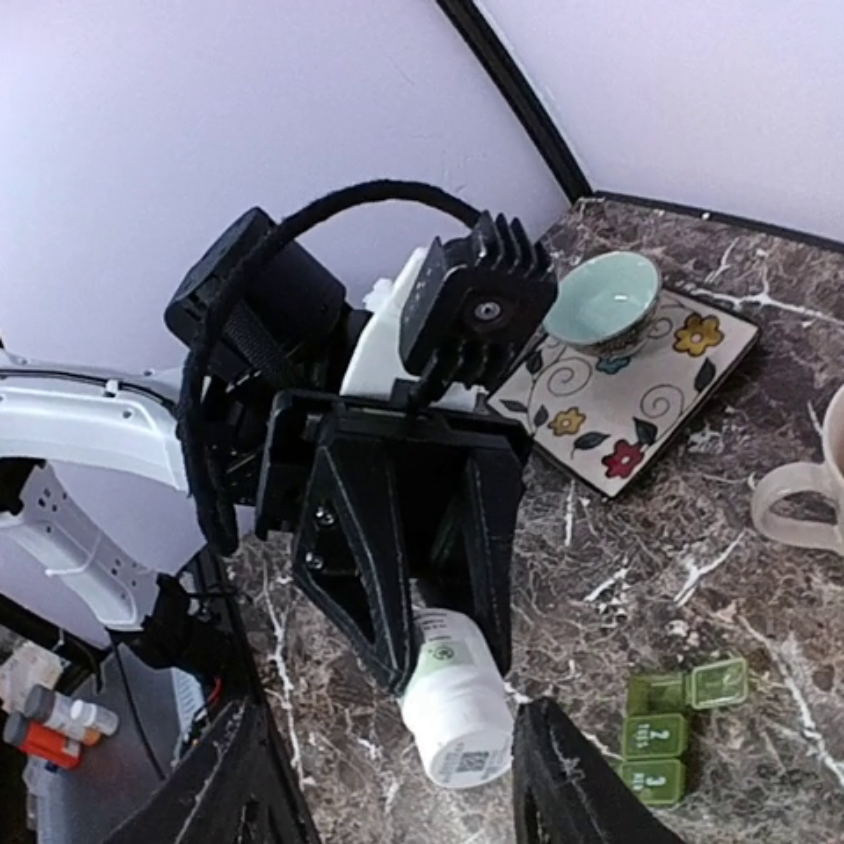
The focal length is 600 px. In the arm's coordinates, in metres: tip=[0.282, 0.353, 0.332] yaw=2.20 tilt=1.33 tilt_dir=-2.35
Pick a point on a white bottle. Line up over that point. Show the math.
White bottle: pixel (458, 716)
Spot straight below the gripper: (676, 842)
Error right in the picture ≈ -0.009 m
Error up in the picture ≈ 0.018 m
Picture right, in the arm's axes = (cos(yaw), sin(yaw)) = (cos(2.20), sin(2.20)) = (-0.589, 0.808)
Picture up, in the arm's axes = (-sin(yaw), cos(yaw)) = (-0.808, -0.589)
Move = error right × picture right + error up × picture up = -0.009 × (-0.589, 0.808) + 0.018 × (-0.808, -0.589) = (-0.009, -0.018) m
New position = tip + move = (0.282, 0.353) + (-0.009, -0.018) = (0.273, 0.335) m
Distance to move = √((-0.009)² + (-0.018)²) = 0.02012 m
Already lined up (within 0.02 m)? 0.02012 ≥ 0.02, so no
